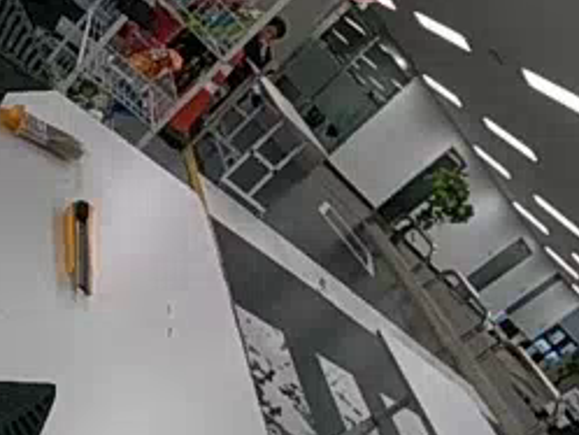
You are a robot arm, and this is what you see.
Depth of point [563, 266] from the viewer (metres)? Round it. Reply in plain English. It's about 7.6 meters away.
How far are point [563, 266] and point [143, 429] from each other (metres)? Round it. Reply in plain English. approx 8.3 meters
Looking at this photo, what's the depth of point [91, 168] (metres)? Round it. Reply in plain English. Point [91, 168] sits about 0.7 meters away.
From the camera, how far is point [215, 212] (metres)? Round it. Reply in plain English. 3.3 meters or so.
What's the camera's distance to point [419, 187] (metres)? Round it. Reply in plain English. Point [419, 187] sits about 6.8 meters away.
